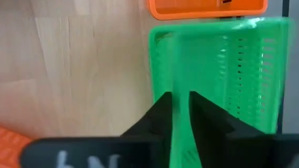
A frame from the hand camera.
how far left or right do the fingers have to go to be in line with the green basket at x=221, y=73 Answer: It comes to 5.3 cm to the right.
